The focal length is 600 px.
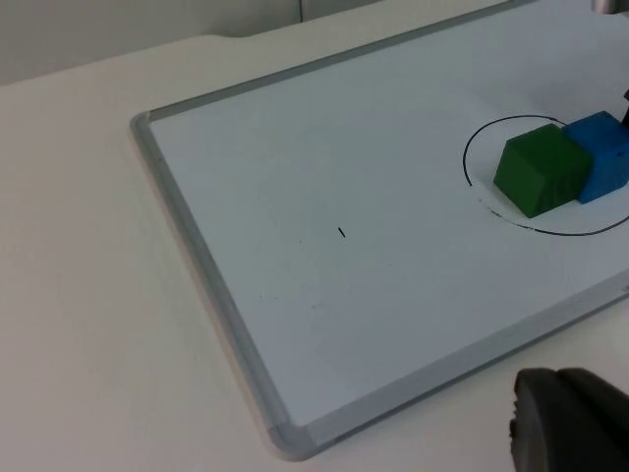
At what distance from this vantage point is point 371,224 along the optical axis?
0.512m

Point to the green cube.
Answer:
(540, 172)

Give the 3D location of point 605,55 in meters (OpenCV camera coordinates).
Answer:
(0.313, -0.209, 0.662)

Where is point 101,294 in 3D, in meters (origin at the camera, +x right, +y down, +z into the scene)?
(-0.170, 0.037, 0.477)

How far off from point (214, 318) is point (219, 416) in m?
0.080

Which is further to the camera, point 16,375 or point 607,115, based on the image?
point 607,115

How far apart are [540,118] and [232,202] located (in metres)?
0.312

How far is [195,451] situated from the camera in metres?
0.392

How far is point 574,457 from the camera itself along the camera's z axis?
0.085 m

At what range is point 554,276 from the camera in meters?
0.471

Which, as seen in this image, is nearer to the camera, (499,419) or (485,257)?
(499,419)

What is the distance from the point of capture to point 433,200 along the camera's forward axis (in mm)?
528

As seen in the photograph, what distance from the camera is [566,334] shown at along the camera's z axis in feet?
1.448

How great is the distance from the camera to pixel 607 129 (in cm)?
50.2

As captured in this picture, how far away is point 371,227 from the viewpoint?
20.09 inches

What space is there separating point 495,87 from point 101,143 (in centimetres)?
40.5

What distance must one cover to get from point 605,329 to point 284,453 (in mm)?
248

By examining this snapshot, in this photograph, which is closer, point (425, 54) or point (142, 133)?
point (142, 133)
